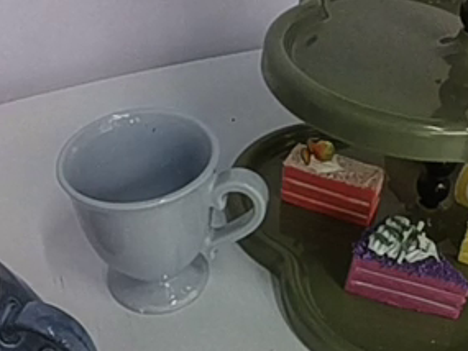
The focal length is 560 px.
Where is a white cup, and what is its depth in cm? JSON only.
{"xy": [143, 207], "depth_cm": 25.2}
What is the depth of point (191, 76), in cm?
53.3
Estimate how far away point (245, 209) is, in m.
0.317
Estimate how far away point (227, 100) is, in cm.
50.1
